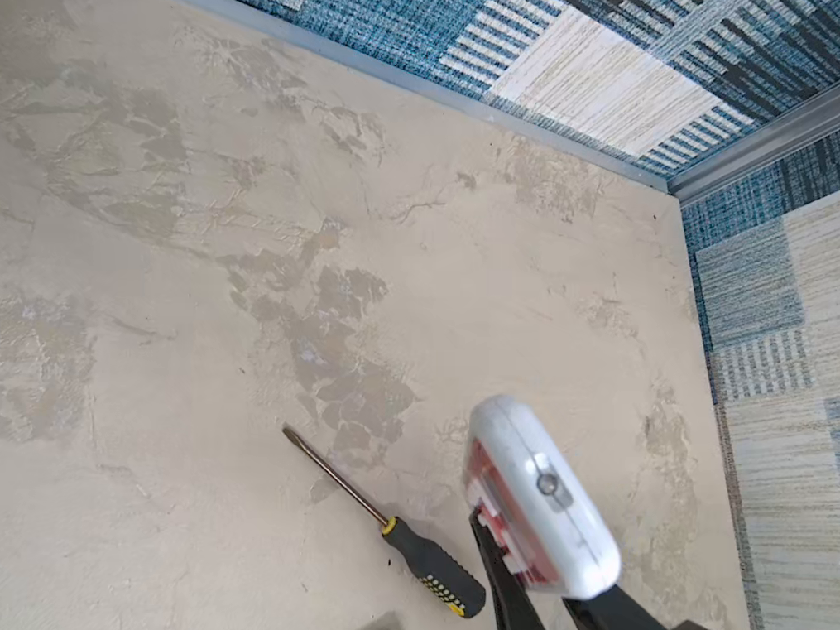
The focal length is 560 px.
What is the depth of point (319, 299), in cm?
41.7
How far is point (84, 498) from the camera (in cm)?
31.2
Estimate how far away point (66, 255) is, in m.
0.331
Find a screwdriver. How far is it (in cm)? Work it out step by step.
Position in the image: (433, 567)
Endpoints: (283, 426), (480, 610)
Size in the image = √((480 - 283)² + (610 - 426)²) = 270 px
Real size ≈ 19.0 cm
Depth = focal length × real size / size in the image = 560 × 19.0 / 270 = 39.4 cm
